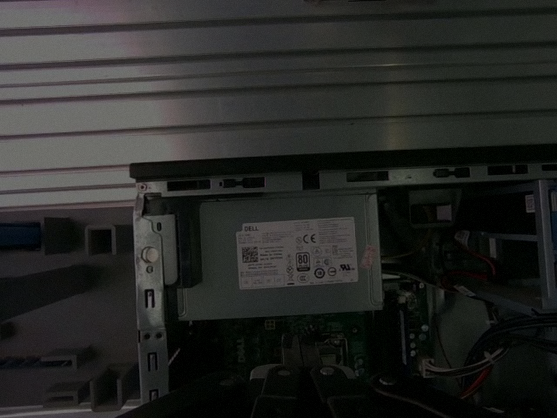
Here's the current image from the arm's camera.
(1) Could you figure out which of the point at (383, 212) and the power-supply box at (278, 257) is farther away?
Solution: The point at (383, 212).
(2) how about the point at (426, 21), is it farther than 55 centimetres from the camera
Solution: Nope.
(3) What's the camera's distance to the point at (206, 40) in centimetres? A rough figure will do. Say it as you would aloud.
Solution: Thirty-nine centimetres.
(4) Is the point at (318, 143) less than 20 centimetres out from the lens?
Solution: Nope.
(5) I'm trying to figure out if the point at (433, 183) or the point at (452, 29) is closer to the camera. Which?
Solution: The point at (433, 183).
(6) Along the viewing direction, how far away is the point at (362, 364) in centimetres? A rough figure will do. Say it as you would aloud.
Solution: Thirty-six centimetres.
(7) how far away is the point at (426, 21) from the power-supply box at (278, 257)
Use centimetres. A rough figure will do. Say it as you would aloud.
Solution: Thirty-five centimetres.
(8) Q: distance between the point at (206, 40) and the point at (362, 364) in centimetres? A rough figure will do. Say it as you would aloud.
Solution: Thirty-nine centimetres.
